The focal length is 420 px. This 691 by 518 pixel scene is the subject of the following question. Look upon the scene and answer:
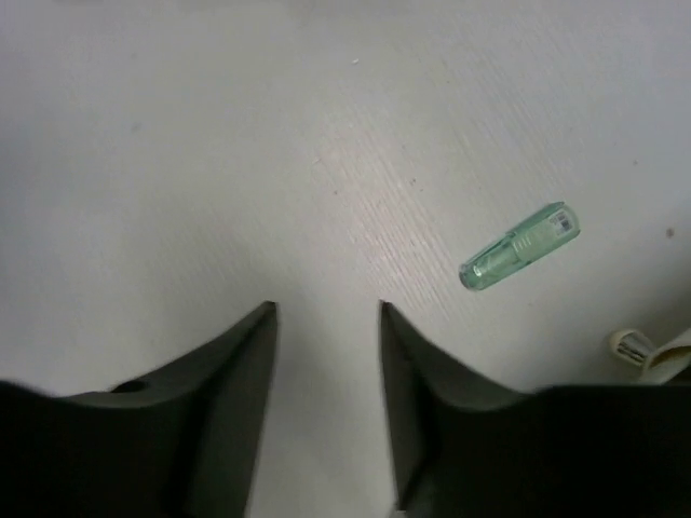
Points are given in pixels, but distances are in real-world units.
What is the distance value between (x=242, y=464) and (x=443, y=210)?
228 mm

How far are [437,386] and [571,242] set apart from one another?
0.26 metres

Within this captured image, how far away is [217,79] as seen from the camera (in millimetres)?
280

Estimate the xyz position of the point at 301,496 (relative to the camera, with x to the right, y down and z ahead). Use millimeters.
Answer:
(-30, 158, 287)

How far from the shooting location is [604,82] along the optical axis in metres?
0.29

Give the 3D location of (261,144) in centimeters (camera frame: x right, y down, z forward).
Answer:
(-5.6, -8.1, 28.2)

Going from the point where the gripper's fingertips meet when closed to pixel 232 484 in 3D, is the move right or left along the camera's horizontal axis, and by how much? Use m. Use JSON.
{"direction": "left", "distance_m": 0.017}

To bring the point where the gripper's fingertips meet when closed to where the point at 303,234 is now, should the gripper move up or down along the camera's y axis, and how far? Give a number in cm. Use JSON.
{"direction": "up", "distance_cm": 3.7}

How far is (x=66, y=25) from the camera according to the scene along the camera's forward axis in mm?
275

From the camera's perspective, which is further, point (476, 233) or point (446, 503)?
point (476, 233)

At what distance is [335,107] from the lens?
0.28m

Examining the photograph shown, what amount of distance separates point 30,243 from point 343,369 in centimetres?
22.4

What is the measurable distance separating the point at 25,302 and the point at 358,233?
0.23 metres

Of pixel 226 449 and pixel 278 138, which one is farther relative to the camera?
pixel 278 138

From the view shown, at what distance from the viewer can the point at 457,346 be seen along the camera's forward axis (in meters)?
0.29

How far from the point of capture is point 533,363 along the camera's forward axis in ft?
0.96

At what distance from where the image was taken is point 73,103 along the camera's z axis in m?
0.28

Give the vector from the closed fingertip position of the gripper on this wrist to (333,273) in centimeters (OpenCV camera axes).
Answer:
(-0.2, -1.1, 13.6)

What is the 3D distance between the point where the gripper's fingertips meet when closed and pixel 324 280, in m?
0.14

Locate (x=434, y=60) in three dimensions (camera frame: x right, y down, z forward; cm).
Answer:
(6.0, -13.9, 28.5)

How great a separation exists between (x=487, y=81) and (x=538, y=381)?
210 mm

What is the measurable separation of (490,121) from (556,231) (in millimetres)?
87

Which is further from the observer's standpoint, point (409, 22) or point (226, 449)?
point (409, 22)

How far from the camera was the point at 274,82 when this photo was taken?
281 mm

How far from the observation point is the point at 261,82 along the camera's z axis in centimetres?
28.1
